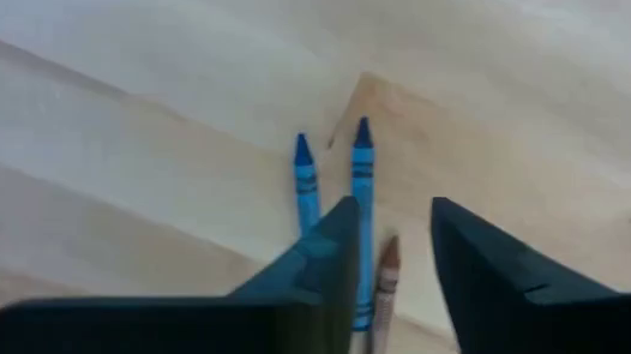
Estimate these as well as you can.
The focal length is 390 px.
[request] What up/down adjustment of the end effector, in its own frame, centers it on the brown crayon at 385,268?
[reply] down by 0.048 m
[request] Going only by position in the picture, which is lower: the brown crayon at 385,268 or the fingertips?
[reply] the brown crayon at 385,268
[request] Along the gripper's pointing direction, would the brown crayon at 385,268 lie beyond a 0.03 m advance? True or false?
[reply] true
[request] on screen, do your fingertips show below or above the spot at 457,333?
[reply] above
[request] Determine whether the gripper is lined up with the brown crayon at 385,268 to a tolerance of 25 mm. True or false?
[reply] false
